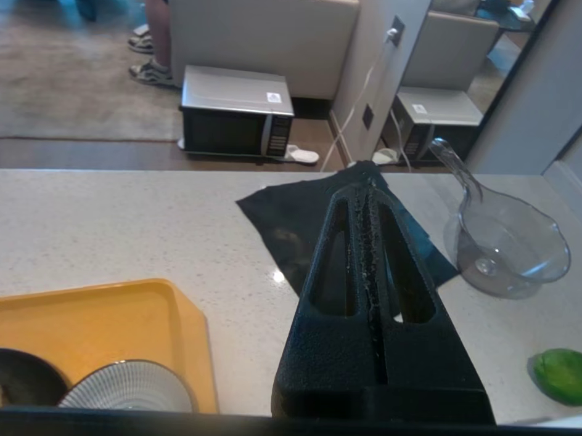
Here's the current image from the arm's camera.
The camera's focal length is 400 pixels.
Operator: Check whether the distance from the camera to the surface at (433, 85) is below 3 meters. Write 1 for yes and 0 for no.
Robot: 1
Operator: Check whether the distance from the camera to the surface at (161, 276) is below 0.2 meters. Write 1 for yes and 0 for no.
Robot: 0
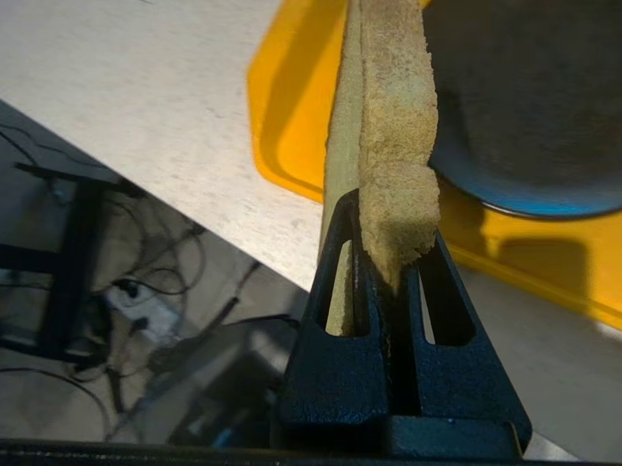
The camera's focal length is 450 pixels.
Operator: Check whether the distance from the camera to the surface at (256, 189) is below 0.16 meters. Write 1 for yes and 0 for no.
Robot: 0
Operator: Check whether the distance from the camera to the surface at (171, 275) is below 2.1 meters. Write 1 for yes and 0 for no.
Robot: 1
